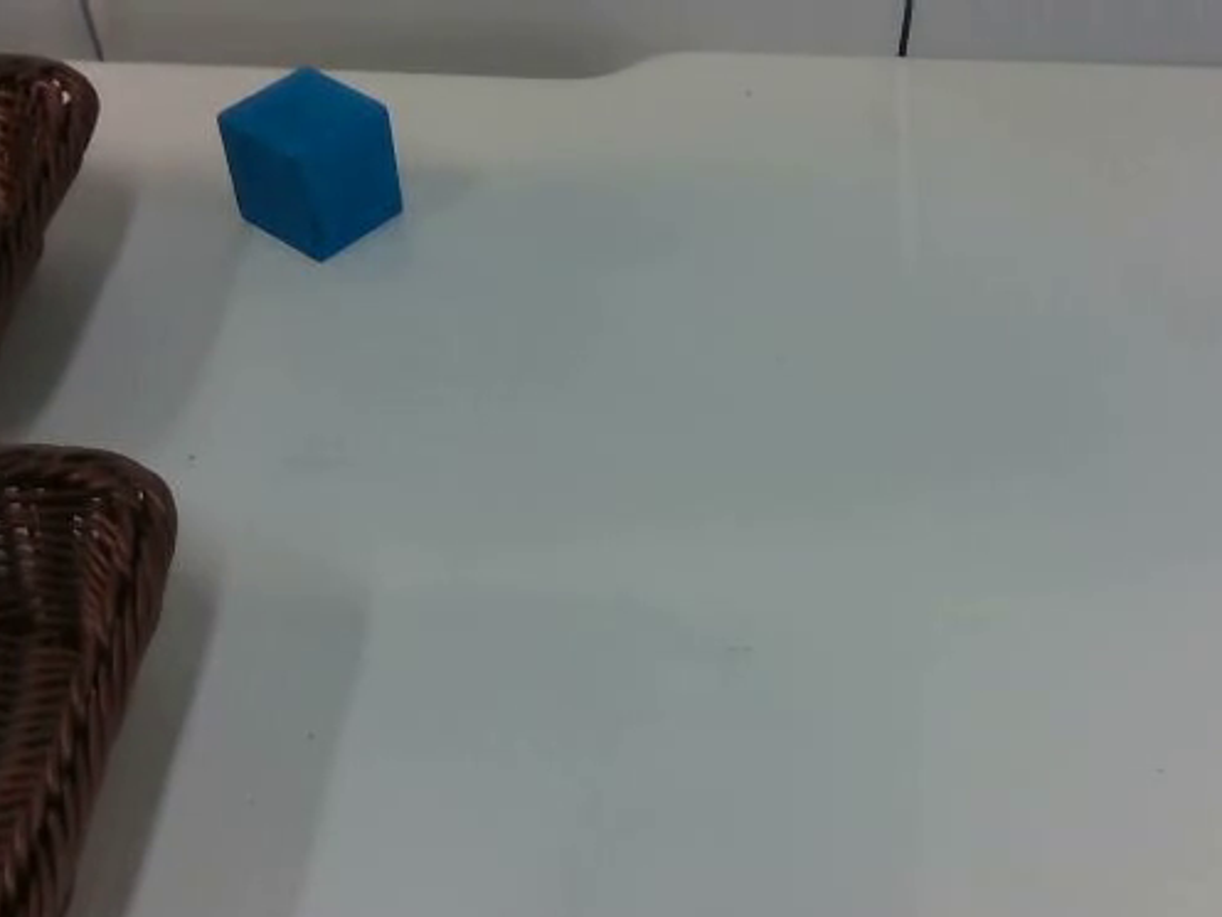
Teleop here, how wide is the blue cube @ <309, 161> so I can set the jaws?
roughly 74 mm

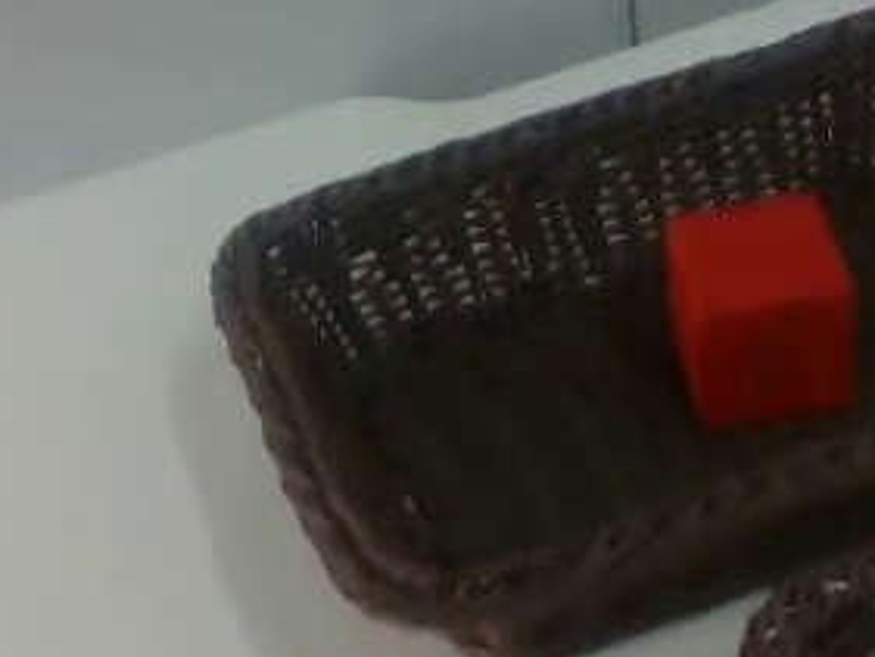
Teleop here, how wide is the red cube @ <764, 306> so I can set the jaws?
roughly 55 mm

